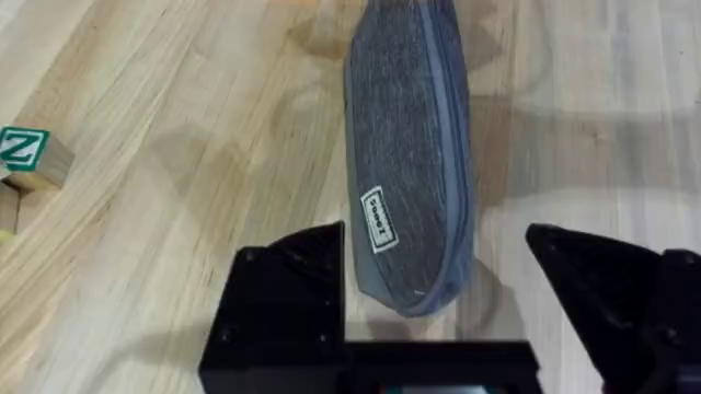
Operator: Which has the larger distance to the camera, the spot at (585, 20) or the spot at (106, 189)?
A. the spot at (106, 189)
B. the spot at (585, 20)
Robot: B.
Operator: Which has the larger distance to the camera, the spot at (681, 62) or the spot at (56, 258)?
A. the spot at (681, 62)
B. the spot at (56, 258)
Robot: A.
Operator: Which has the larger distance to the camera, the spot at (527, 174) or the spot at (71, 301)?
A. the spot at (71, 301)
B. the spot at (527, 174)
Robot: B.
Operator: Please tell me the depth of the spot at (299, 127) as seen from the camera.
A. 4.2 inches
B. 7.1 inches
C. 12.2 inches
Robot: C.
